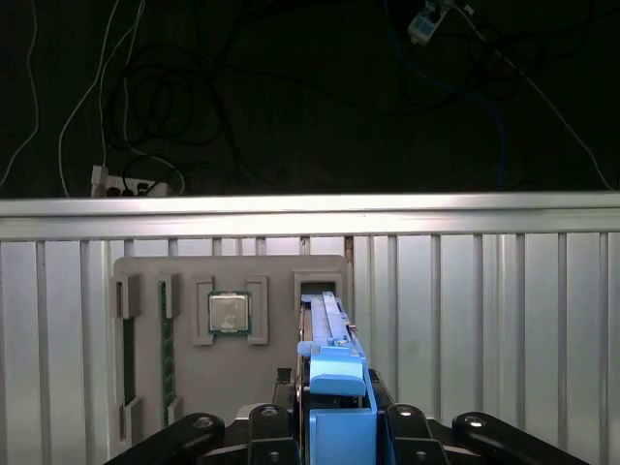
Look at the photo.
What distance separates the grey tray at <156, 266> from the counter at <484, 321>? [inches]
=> 12
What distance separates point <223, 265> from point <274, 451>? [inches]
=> 10
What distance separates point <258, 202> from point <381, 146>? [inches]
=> 36
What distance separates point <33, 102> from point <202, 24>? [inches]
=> 23
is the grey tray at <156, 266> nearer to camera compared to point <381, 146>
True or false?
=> True
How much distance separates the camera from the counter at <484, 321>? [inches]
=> 14
